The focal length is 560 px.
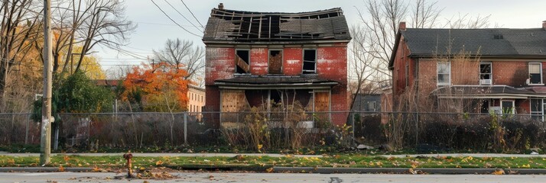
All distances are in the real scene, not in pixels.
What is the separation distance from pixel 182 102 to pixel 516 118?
37239 millimetres

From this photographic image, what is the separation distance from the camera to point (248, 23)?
35.1m

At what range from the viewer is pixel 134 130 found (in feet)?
79.8

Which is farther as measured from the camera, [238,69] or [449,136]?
[238,69]

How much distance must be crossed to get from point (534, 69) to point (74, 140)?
28413 mm

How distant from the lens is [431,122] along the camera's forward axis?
24078 millimetres

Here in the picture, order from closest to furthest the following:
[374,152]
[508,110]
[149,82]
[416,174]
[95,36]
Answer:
[416,174] < [374,152] < [508,110] < [95,36] < [149,82]

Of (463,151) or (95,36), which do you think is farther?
(95,36)

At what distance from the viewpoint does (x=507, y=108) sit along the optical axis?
31.4m

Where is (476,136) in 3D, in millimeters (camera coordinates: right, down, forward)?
(8513, 1901, 23484)

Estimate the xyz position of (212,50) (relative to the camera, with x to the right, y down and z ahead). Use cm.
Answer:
(-358, -241, 3309)

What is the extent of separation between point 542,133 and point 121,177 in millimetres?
18106

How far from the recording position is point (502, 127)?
2342 centimetres

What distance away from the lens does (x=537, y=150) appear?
75.9 feet

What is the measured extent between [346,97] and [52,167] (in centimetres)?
1931

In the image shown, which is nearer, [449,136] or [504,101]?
[449,136]

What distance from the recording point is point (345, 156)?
20.1 metres

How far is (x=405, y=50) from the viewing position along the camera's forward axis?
128 feet

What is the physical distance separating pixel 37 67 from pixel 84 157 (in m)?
30.3

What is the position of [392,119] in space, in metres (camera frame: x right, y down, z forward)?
(5.10, 1.19, 23.95)

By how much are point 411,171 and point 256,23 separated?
20867 mm

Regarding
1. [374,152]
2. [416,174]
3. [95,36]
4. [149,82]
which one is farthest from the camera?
[149,82]

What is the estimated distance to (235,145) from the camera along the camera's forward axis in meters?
23.8
